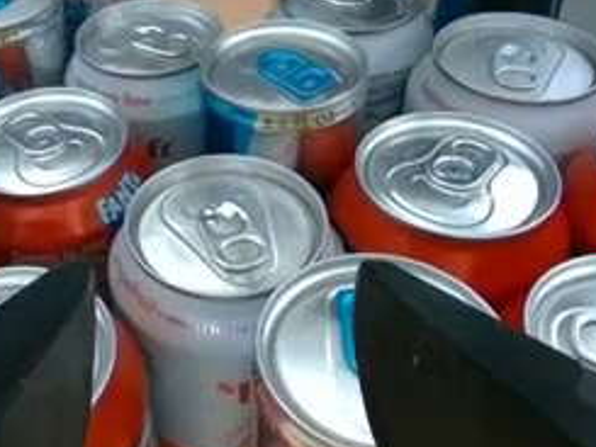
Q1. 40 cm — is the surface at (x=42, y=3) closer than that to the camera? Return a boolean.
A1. true

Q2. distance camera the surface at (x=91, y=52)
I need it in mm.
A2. Maybe 269 mm.

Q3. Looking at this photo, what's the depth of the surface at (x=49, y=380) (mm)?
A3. It's about 80 mm away.

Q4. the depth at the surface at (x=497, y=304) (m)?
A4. Close to 0.226 m.

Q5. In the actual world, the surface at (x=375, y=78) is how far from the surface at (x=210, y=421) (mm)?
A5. That's roughly 137 mm.

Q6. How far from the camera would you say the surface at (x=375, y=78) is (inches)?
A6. It's roughly 11.4 in from the lens.

